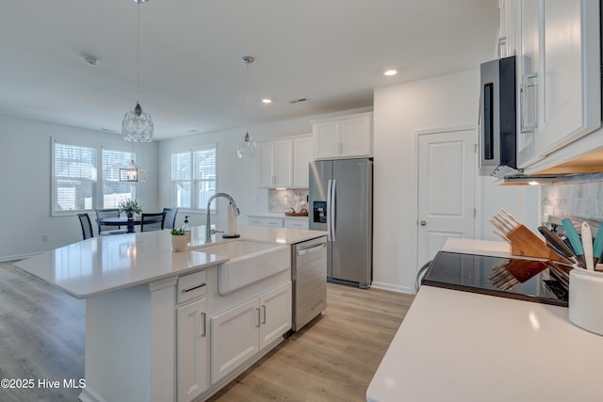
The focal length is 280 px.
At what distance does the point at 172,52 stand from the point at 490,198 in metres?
3.67

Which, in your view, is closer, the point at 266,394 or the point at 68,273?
the point at 68,273

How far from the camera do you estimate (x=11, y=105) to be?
455 centimetres

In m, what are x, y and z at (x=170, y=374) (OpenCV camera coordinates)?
(-0.69, 0.91, 1.49)

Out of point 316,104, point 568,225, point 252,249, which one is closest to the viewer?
point 568,225

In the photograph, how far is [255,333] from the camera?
2082mm

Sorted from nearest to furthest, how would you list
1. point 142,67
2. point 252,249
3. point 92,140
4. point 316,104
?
1. point 252,249
2. point 142,67
3. point 316,104
4. point 92,140

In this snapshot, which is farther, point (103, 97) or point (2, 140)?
point (2, 140)

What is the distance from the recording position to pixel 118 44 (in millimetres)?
2641

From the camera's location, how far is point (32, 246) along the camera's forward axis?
17.9ft

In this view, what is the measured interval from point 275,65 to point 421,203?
7.74ft

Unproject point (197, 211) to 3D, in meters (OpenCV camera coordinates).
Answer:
(-2.44, 0.24, 6.63)

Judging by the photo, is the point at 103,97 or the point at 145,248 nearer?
the point at 145,248

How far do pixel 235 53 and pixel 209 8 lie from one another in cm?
69

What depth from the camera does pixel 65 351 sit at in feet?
7.69

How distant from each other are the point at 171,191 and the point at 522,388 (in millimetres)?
7610

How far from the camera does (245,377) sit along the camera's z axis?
2.02 metres

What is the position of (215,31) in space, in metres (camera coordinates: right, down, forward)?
(-0.74, -1.45, 2.43)

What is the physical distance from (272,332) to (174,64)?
288 centimetres

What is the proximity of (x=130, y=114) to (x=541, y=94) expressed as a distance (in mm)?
2712

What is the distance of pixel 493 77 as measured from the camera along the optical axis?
971 mm

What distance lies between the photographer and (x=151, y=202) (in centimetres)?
736

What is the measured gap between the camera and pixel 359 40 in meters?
2.58
